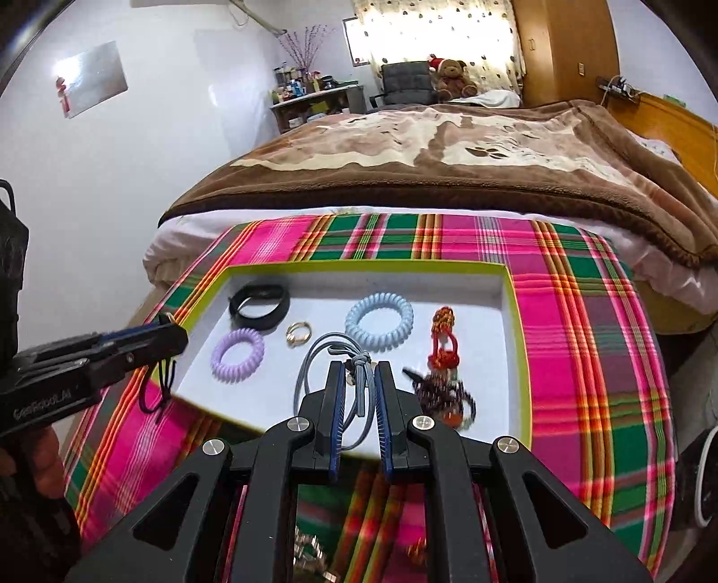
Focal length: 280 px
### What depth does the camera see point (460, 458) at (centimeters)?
6.1

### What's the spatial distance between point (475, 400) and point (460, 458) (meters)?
0.113

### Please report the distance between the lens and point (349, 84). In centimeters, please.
188.8

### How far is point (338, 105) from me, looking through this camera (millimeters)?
1986

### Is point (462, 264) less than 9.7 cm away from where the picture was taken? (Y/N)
N.

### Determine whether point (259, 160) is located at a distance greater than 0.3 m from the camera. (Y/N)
Y.

